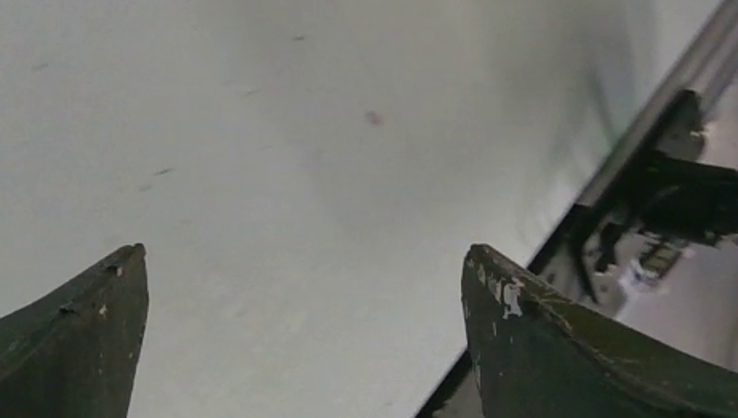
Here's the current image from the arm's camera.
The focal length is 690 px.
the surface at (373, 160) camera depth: 376 mm
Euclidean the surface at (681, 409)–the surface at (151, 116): 251 mm
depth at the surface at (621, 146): 563 mm
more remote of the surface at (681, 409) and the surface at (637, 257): the surface at (637, 257)
